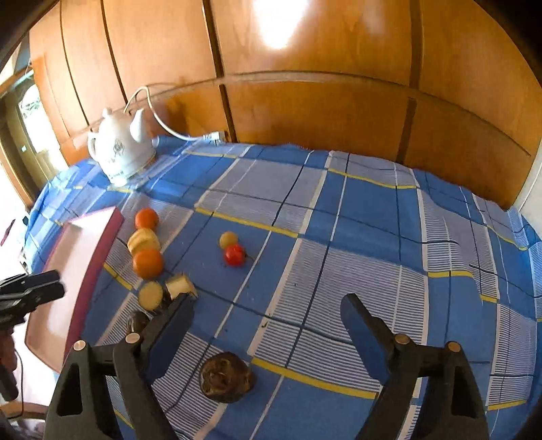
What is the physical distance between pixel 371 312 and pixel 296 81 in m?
0.398

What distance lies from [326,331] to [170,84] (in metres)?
0.599

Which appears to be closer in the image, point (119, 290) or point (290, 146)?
point (119, 290)

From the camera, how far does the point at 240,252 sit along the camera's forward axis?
232mm

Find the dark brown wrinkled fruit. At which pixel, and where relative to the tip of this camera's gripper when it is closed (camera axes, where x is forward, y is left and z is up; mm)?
[226, 377], offset (12, 34, -81)

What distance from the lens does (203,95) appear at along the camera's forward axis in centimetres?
39.5

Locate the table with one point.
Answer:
(356, 210)

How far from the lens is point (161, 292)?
0.198 m

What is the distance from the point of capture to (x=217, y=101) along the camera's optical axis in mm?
400

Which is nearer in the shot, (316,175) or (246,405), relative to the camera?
(246,405)

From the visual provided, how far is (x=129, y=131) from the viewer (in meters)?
0.358

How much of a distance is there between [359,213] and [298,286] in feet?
0.462

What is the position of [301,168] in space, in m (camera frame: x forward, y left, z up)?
(0.350, -0.063, 0.120)

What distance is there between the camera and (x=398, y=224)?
0.824 feet

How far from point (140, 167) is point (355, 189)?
0.471 m

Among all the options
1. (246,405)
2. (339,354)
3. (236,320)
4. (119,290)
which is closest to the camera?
(246,405)

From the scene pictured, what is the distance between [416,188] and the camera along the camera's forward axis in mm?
275

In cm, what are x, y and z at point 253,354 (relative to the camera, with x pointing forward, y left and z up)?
(17.4, 1.2, -11.2)

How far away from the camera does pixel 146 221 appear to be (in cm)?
27.1
